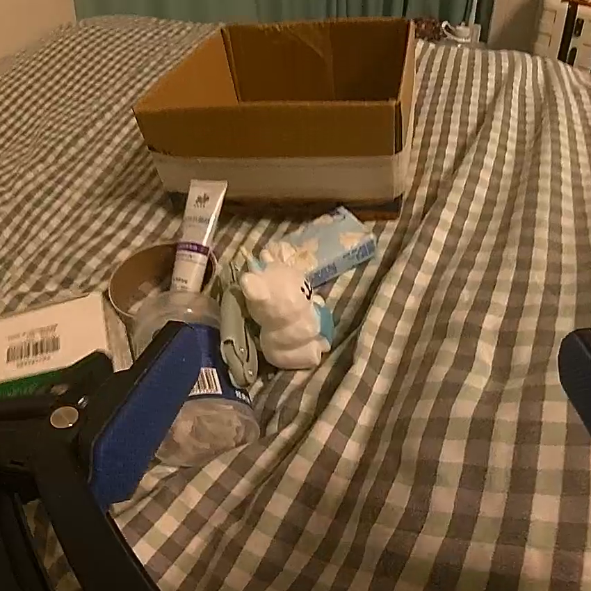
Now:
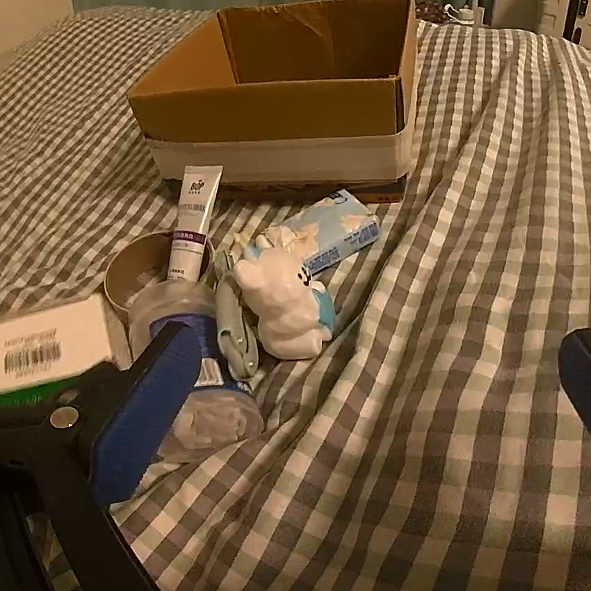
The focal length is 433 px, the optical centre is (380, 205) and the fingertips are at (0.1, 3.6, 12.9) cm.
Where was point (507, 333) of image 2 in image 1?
[497, 348]
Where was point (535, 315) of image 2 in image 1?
[524, 331]
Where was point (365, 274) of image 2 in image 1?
[362, 289]
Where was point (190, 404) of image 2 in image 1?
[188, 411]
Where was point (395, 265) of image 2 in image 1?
[392, 281]
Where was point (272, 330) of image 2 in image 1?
[275, 341]
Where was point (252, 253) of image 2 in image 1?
[257, 266]
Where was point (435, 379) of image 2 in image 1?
[429, 390]
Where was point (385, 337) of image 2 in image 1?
[381, 349]
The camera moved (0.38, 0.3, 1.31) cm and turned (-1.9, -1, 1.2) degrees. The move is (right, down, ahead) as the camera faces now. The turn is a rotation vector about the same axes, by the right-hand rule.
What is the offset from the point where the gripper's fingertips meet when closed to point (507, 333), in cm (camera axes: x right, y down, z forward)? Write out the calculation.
Same point in image 1: (497, 348)
Lens distortion: too large to triangulate
Depth ≈ 18.4 cm
Right of the camera ≈ 5.8 cm
Down from the camera ≈ 5.8 cm
Offset = (right, down, depth) - fingertips = (5.8, 5.8, 18.4) - (0.1, 3.6, 12.9) = (5.7, 2.2, 5.5) cm
Between the fingers? no
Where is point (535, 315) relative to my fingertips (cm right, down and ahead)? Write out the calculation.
Same point in image 1: (524, 331)
Lens distortion: too large to triangulate
Depth ≈ 18.7 cm
Right of the camera ≈ 7.2 cm
Down from the camera ≈ 5.1 cm
Offset = (right, down, depth) - fingertips = (7.2, 5.1, 18.7) - (0.1, 3.6, 12.9) = (7.1, 1.5, 5.8) cm
Between the fingers? no
